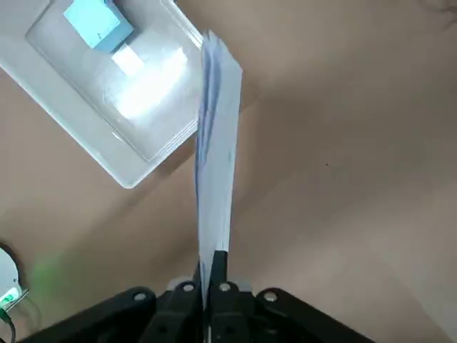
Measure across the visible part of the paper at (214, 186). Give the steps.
Actual span ≈ 12.6 cm
Opposite edges: (208, 288), (223, 42)
Span in the image = √((223 - 208)² + (288 - 42)²) = 246 px
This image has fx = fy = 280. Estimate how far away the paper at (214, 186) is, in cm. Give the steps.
Depth = focal length × actual span / span in the image = 280 × 12.6 / 246 = 14.3 cm
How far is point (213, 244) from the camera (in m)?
0.15
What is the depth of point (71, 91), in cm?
48.0
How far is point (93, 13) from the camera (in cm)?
39.7
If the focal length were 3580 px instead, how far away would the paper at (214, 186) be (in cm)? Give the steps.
Depth = focal length × actual span / span in the image = 3580 × 12.6 / 246 = 183.4 cm
